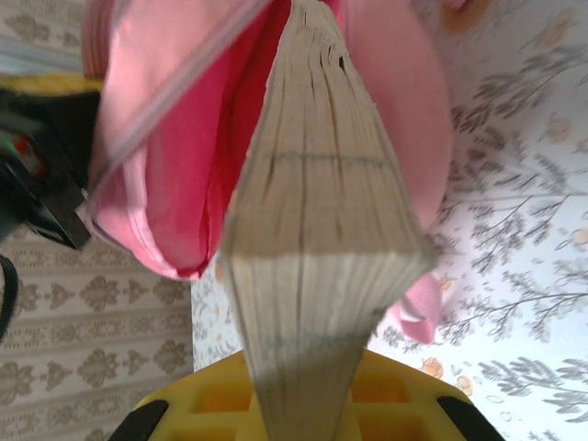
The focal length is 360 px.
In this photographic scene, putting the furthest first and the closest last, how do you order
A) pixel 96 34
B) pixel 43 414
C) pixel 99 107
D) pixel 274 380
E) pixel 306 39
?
pixel 43 414 > pixel 96 34 > pixel 99 107 > pixel 306 39 > pixel 274 380

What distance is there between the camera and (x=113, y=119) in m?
0.18

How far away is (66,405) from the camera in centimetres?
63.8

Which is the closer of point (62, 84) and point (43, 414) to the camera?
point (62, 84)

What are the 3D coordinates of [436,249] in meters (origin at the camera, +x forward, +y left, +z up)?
(0.287, -0.112, -0.023)

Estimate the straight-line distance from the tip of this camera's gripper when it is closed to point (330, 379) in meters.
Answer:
0.04

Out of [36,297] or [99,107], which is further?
[36,297]

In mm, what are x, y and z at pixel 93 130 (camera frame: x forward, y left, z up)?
(190, 109, 48)

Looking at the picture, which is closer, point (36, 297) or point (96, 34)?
point (96, 34)

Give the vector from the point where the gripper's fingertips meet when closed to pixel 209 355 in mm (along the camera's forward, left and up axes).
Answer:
(549, 157, -207)

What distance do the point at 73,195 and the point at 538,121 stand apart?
0.28 metres

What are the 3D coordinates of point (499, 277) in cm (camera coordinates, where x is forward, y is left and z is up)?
(24.7, -14.1, -3.9)

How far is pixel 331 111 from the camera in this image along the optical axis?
0.07 meters

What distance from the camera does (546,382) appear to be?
221 mm

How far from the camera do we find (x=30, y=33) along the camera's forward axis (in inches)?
26.09

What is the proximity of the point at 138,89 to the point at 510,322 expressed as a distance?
266 mm

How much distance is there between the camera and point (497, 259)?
0.817ft

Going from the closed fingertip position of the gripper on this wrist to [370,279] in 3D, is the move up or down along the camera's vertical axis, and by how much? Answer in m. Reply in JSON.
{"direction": "up", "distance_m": 0.027}

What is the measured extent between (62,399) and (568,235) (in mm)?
786

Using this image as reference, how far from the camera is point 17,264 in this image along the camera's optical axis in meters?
0.64

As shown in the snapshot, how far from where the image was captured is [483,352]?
25.3cm

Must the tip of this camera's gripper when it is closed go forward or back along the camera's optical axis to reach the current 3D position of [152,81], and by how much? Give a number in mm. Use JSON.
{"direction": "forward", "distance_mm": 75}

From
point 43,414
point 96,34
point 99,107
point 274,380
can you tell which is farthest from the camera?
point 43,414

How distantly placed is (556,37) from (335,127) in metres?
0.25

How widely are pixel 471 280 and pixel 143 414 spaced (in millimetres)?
256

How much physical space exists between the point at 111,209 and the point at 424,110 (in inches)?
7.29

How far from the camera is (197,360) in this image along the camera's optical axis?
69.1cm
